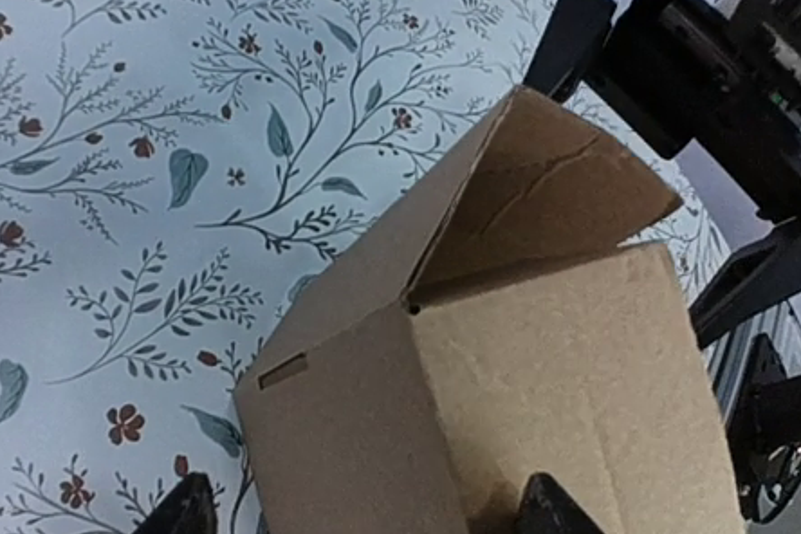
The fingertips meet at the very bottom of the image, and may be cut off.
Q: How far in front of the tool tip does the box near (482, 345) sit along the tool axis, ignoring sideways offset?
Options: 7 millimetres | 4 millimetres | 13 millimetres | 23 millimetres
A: 23 millimetres
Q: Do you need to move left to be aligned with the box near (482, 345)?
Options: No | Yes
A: No
